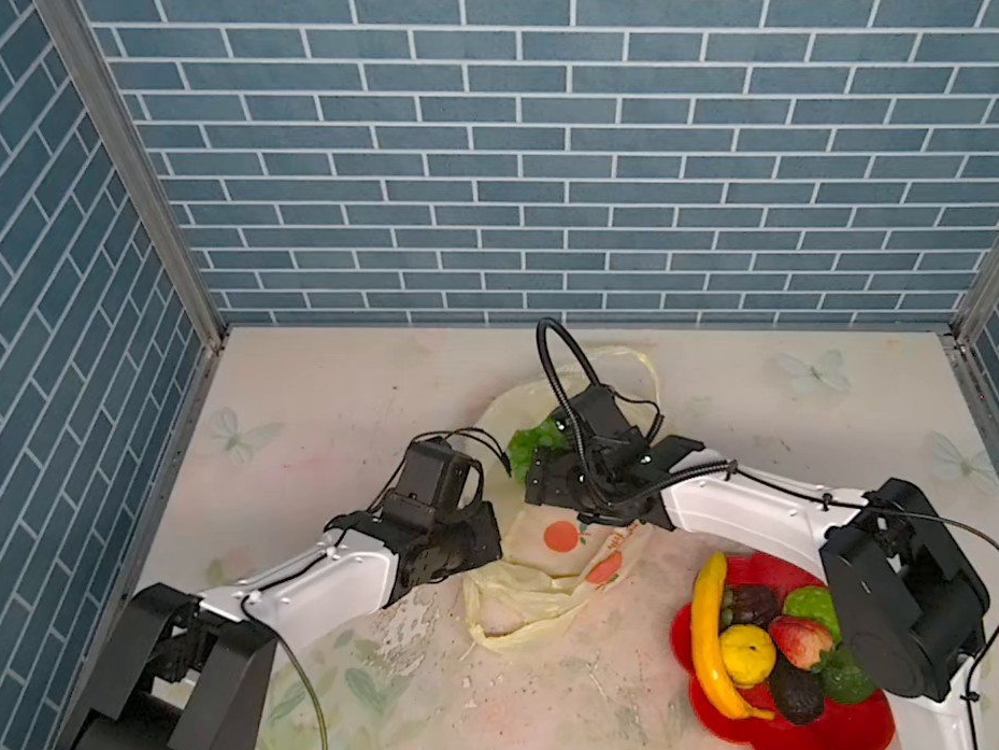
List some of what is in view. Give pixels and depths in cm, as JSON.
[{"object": "yellow banana toy", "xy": [707, 598], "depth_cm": 87.2}, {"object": "yellow lemon toy", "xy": [748, 653], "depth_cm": 84.4}]
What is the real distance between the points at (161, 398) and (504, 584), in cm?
60.6
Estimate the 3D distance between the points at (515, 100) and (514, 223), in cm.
18.6
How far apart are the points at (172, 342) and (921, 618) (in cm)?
105.4
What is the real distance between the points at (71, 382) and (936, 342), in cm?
119.3
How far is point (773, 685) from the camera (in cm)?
86.3
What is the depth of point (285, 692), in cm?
87.9
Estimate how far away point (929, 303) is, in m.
1.247
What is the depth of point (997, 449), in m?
1.133
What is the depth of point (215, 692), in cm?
45.1
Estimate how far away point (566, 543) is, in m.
0.992
